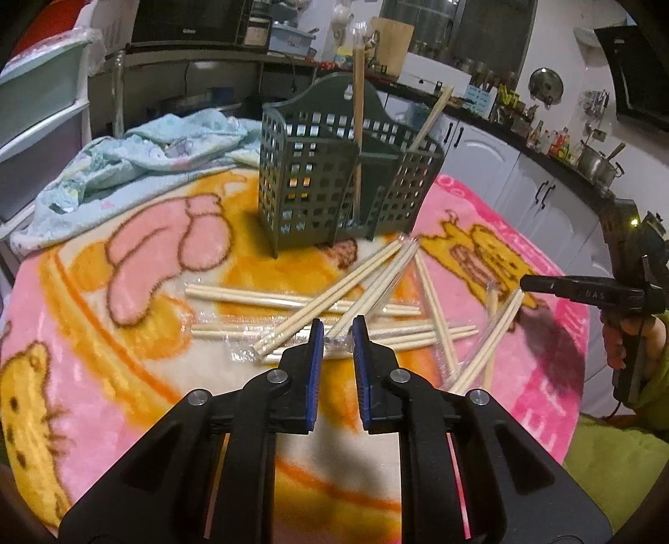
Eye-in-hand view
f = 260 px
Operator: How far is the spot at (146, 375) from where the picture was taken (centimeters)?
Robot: About 12cm.
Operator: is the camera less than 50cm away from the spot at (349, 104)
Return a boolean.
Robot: True
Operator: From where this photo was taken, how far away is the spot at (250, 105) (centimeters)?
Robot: About 114cm.
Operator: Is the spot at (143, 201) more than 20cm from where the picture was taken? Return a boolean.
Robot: True
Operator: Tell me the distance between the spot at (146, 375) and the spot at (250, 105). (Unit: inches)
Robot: About 56in.
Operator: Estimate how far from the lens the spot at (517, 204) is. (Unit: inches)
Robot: About 42in.
